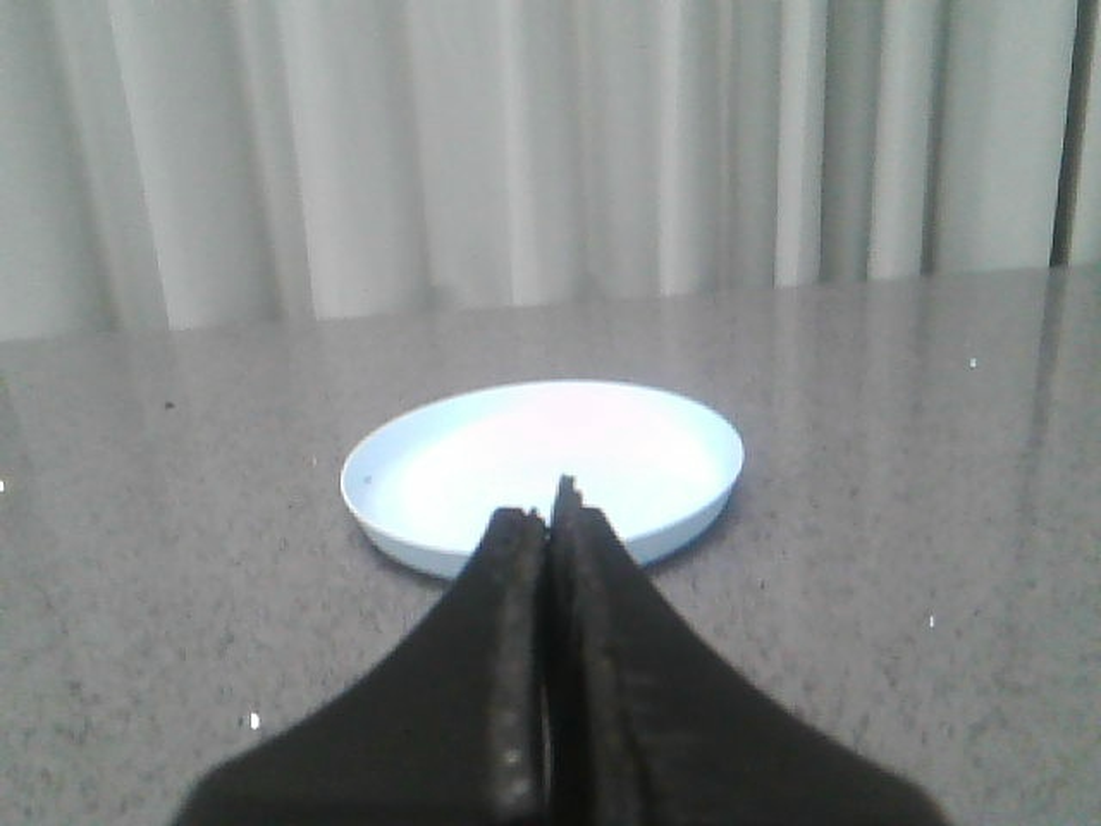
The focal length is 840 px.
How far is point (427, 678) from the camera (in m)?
0.074
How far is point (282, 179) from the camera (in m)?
0.727
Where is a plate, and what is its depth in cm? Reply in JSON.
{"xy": [651, 456], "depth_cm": 42.2}
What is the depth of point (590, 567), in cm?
9.9
